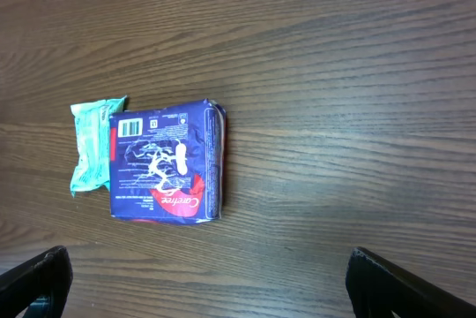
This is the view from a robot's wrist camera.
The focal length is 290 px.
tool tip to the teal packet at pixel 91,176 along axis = 248 mm
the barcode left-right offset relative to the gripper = left by 85 mm
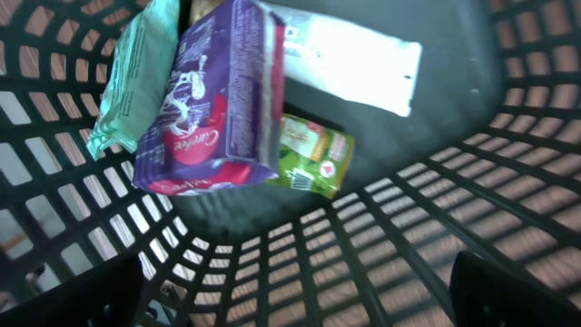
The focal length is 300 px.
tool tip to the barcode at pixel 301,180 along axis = 170 mm
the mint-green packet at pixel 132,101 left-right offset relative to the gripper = left by 105 mm
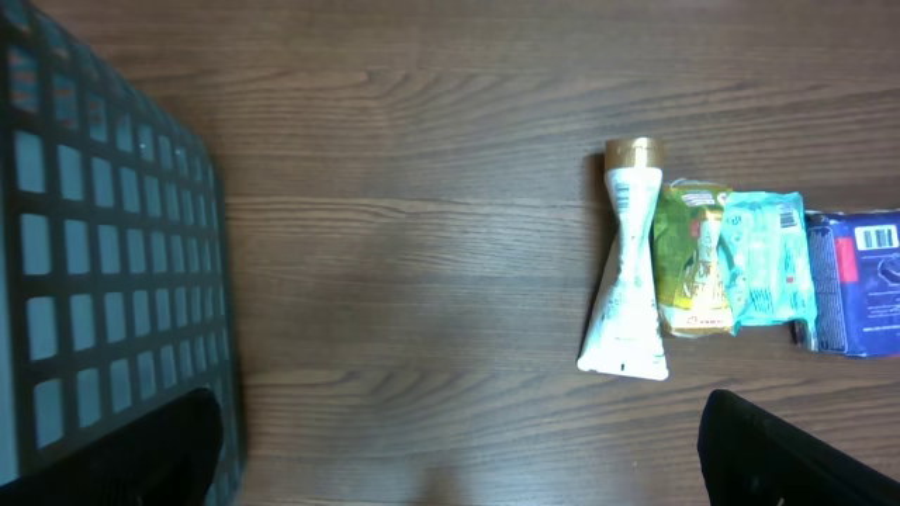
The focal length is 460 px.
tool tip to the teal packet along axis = 297 mm
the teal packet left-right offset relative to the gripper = right by 281 mm
